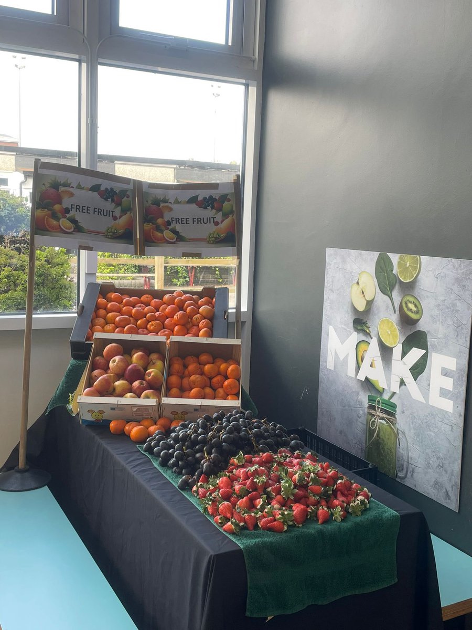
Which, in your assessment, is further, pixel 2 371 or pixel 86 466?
pixel 2 371

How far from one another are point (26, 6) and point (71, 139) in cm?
73

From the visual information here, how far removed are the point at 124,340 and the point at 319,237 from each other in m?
1.23

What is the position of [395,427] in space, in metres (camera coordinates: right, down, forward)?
(0.72, 0.51, 2.68)

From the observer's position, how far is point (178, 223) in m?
3.09

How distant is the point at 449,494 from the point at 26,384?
1981 millimetres

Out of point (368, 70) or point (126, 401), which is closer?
point (126, 401)

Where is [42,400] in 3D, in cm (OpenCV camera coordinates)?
(-114, 50, 349)

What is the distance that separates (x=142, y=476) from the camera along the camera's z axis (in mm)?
1960

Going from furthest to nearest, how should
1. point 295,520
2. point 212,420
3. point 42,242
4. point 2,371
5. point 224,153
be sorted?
point 224,153 → point 2,371 → point 42,242 → point 212,420 → point 295,520

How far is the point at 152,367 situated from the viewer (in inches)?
103

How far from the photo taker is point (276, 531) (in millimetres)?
1583

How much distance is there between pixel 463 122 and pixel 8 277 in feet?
8.17

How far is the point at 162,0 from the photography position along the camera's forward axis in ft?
11.9

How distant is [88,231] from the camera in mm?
2926

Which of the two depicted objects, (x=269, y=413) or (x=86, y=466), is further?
(x=269, y=413)

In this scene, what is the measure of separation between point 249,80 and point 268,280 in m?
1.30

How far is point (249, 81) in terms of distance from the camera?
3.85 metres

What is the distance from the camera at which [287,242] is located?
3568 mm

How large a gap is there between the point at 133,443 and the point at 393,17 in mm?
2162

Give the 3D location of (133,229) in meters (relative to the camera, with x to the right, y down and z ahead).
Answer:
(-0.53, -0.44, 3.06)

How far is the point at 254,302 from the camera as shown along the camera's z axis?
3965 millimetres

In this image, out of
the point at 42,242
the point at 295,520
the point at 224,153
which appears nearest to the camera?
the point at 295,520
